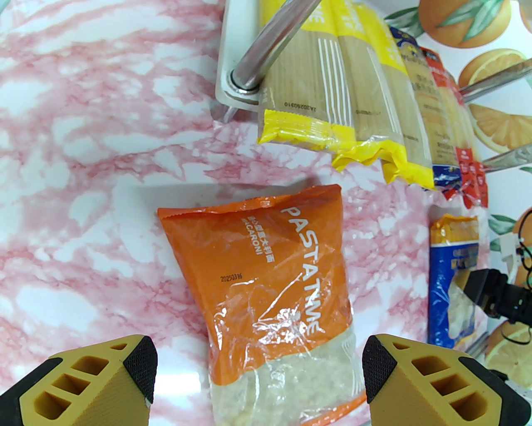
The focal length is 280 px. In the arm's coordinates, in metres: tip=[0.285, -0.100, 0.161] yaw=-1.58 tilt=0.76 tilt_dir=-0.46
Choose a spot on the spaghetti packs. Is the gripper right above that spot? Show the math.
Spaghetti packs: at (344, 82)
Spot straight below the gripper: (176, 298)
Gap right in the picture ≈ 0.115 m
Gap up in the picture ≈ 0.182 m
Picture right, in the arm's axes = (cos(yaw), sin(yaw)) = (cos(-1.58), sin(-1.58)) = (-0.009, -1.000)
Picture up, in the arm's axes = (-sin(yaw), cos(yaw)) = (1.000, -0.009)
Move = gap right * picture right + gap up * picture up = 0.115 * (-0.009, -1.000) + 0.182 * (1.000, -0.009) = (0.181, -0.117) m
Goal = tip + move = (0.285, -0.100) + (0.181, -0.117) = (0.466, -0.217) m
Distance to move = sqrt(0.181^2 + (-0.117)^2) = 0.216 m
Lined up (within 0.02 m)? 0.216 >= 0.02, so no
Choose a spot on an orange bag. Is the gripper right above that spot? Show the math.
Orange bag: at (266, 266)
Spot straight below the gripper: (176, 298)
Gap right in the picture ≈ 0.061 m
Gap up in the picture ≈ 0.030 m
Picture right, in the arm's axes = (cos(yaw), sin(yaw)) = (cos(-1.58), sin(-1.58)) = (-0.009, -1.000)
Picture up, in the arm's axes = (-sin(yaw), cos(yaw)) = (1.000, -0.009)
Move = gap right * picture right + gap up * picture up = 0.061 * (-0.009, -1.000) + 0.030 * (1.000, -0.009) = (0.029, -0.061) m
Goal = tip + move = (0.285, -0.100) + (0.029, -0.061) = (0.314, -0.161) m
Distance to move = sqrt(0.029^2 + (-0.061)^2) = 0.068 m
Lined up (within 0.02 m)? 0.068 >= 0.02, so no
